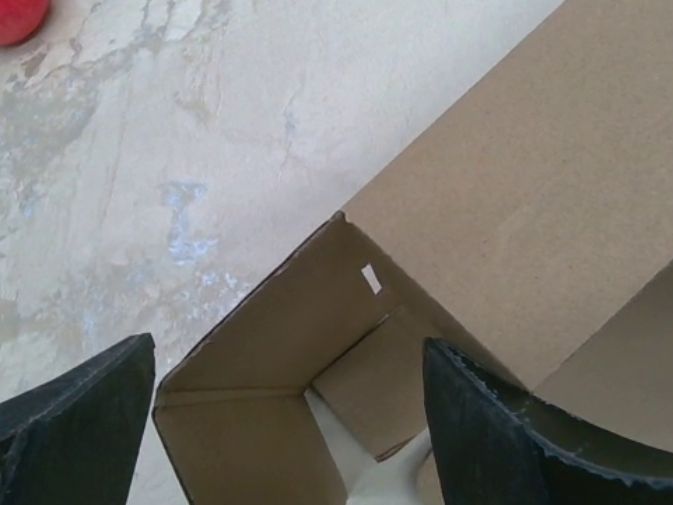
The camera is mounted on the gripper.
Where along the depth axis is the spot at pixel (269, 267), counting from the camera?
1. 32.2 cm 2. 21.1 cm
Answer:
1
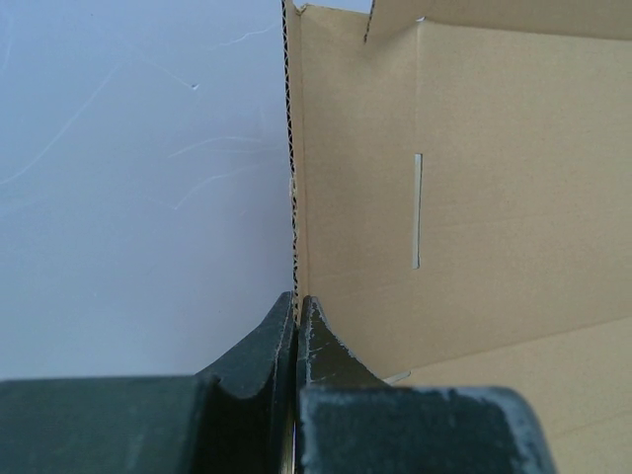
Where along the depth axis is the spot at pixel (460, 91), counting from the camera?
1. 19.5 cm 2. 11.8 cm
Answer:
1
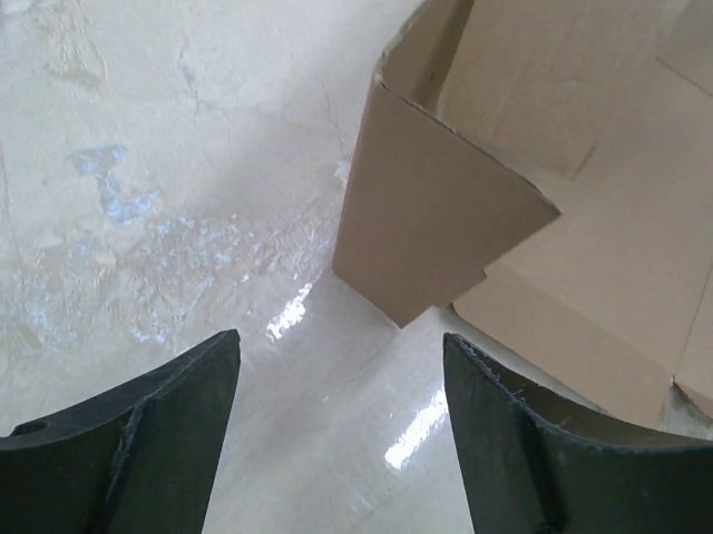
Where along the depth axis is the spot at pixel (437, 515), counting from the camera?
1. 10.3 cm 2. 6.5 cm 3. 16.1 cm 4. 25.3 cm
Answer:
4
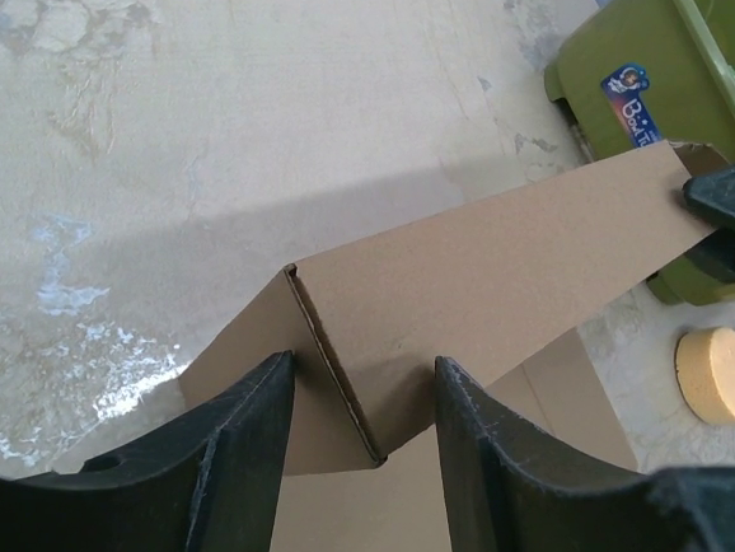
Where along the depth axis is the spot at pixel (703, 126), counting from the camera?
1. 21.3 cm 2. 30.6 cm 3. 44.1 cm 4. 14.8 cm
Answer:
3
